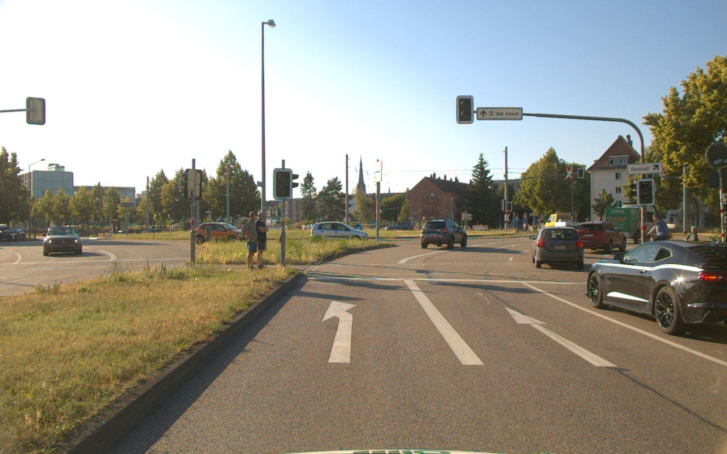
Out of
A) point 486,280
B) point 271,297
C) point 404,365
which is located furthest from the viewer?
point 486,280

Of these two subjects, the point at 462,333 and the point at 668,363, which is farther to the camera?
the point at 462,333

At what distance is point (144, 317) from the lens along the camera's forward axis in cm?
833

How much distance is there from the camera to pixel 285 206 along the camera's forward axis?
20660mm

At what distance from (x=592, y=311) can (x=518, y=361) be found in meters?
4.78

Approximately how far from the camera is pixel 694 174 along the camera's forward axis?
30619 millimetres

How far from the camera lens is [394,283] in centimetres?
1572

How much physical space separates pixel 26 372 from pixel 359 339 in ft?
13.1

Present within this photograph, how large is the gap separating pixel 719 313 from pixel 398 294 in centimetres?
663

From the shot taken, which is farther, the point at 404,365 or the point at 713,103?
the point at 713,103

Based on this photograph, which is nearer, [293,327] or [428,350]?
[428,350]

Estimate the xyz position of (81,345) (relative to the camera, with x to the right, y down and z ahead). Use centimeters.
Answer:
(-300, 122, 636)

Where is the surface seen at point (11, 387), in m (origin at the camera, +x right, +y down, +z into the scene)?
(-2.86, 1.26, 4.89)

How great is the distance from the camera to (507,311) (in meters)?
11.0

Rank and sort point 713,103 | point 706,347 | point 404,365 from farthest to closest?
point 713,103, point 706,347, point 404,365

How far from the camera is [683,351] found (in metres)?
7.70

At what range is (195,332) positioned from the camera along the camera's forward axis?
24.0 feet

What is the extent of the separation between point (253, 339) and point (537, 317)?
486 cm

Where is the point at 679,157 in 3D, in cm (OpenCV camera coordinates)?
(1569, -319, 3091)

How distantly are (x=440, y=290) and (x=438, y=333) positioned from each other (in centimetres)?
563

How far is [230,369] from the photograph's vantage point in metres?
6.31

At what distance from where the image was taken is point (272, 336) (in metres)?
8.19

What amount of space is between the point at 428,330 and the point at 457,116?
15.1 metres
